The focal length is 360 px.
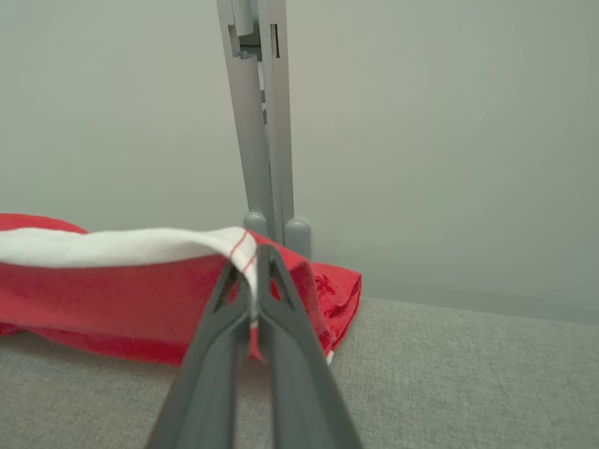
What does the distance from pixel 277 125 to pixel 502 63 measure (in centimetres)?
24.1

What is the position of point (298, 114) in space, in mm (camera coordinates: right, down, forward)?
(-1, -135, 452)

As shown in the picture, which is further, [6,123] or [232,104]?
[6,123]

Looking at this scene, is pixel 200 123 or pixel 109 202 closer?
pixel 200 123

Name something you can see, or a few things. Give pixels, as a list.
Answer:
- garment (66, 310)

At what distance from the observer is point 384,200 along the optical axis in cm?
50.2

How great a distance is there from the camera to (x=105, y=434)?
0.172 m

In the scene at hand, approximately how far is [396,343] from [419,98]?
0.290 meters

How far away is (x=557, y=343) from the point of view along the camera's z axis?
239mm

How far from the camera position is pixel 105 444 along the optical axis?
169 millimetres

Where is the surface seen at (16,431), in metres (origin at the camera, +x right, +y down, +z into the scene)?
(-0.152, 0.113, 0.170)

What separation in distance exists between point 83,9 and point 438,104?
44.3 centimetres

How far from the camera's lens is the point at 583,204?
46.1 centimetres

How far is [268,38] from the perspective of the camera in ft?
1.333

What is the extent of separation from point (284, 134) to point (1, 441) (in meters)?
0.408

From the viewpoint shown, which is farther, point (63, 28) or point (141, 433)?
point (63, 28)

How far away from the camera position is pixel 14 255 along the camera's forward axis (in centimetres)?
14.8

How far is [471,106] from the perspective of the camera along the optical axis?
0.416 meters
